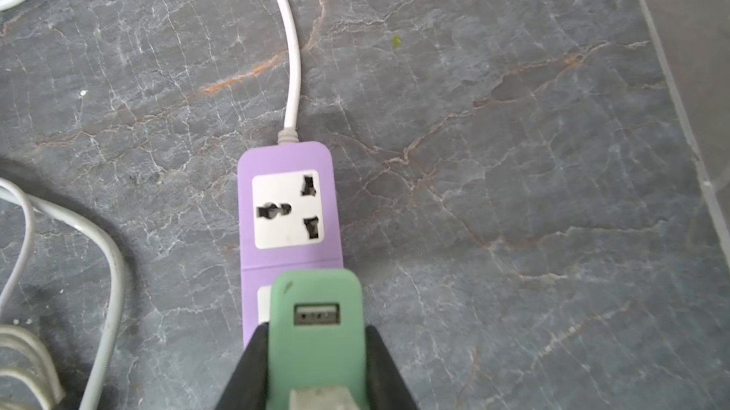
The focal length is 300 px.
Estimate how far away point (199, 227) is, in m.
0.177
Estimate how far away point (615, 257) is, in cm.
16.6
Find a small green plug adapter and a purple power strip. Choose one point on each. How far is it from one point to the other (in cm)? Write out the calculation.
Small green plug adapter: at (318, 351), depth: about 7.6 cm
Purple power strip: at (265, 264), depth: about 14.2 cm
Offset across the image: about 2.6 cm
Depth offset = 14.2 - 7.6 = 6.6 cm
Straight-line distance = sqrt(offset across the image^2 + depth offset^2) = sqrt(2.6^2 + 6.6^2) = 7.1 cm
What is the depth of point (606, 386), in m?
0.154
